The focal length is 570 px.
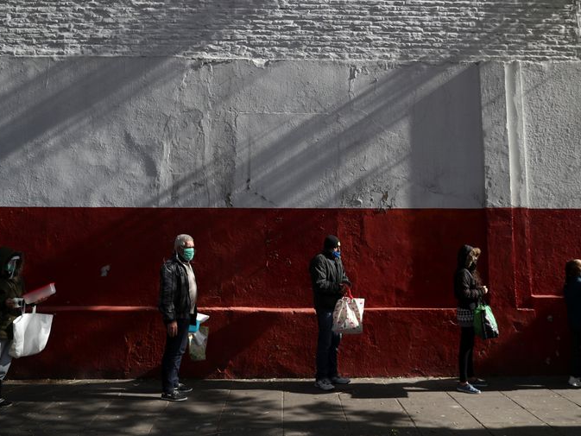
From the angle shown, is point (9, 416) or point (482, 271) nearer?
point (9, 416)

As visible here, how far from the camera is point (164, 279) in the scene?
20.2 ft

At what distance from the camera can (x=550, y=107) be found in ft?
25.3

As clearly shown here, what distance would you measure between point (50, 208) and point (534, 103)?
658cm

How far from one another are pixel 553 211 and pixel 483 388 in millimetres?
2567

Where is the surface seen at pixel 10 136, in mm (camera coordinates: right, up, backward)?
(-3661, 1062, -7448)

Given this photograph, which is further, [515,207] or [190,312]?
[515,207]

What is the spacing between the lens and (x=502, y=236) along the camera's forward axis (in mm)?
7392

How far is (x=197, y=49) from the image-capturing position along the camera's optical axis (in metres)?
7.61

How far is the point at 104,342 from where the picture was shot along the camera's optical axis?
23.5 feet

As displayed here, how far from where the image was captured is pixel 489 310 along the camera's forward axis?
6.56 m

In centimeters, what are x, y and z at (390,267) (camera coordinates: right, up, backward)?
(131, -64, -744)

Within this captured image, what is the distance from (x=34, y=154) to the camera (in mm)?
7424

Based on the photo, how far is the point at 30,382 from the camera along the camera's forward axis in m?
7.07

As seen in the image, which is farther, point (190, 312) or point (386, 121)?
point (386, 121)

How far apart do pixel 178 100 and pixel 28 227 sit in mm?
2535

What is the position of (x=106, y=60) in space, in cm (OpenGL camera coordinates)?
(-244, 210, -754)

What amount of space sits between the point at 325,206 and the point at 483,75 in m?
2.76

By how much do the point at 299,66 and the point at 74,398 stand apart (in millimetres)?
4905

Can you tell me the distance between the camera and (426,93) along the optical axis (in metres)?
7.63

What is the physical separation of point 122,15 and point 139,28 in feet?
0.94
